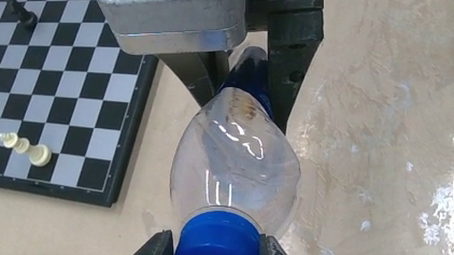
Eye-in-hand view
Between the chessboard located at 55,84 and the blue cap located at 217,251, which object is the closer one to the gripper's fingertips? The blue cap.
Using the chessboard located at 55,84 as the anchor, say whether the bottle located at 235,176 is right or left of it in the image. Right.
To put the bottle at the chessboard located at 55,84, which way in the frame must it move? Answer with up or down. Up.
